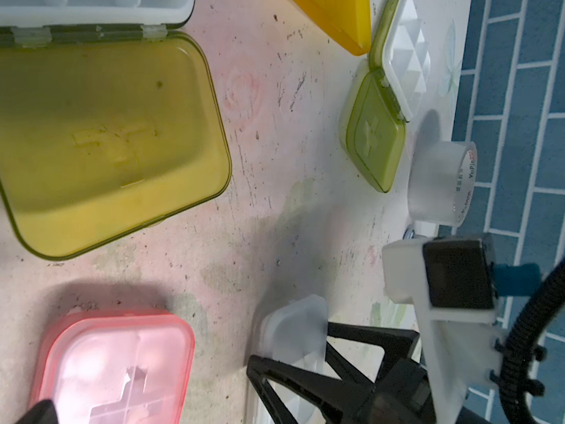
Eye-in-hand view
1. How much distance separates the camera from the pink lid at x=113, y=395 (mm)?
It's about 136 mm away.
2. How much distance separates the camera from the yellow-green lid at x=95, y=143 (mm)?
It's about 127 mm away.
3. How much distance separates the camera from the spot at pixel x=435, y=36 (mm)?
It's about 427 mm away.
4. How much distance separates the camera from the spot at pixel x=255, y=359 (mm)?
It's about 224 mm away.
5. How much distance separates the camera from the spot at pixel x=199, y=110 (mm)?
It's about 161 mm away.
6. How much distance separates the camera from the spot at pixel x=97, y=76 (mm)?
It's about 124 mm away.
